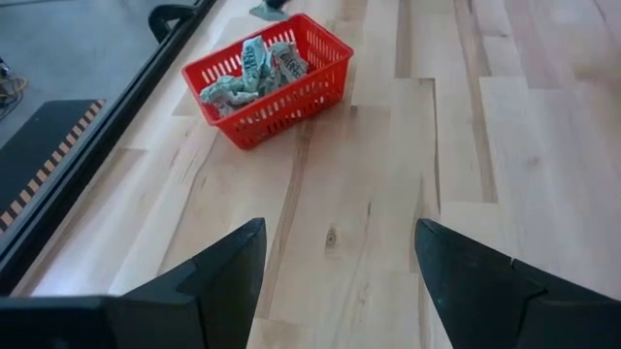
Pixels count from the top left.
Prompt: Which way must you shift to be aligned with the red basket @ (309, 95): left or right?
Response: left

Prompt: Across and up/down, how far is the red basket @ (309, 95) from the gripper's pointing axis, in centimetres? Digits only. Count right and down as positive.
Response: [-1.5, -2.6]

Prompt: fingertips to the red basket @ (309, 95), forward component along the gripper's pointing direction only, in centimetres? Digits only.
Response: 22.1

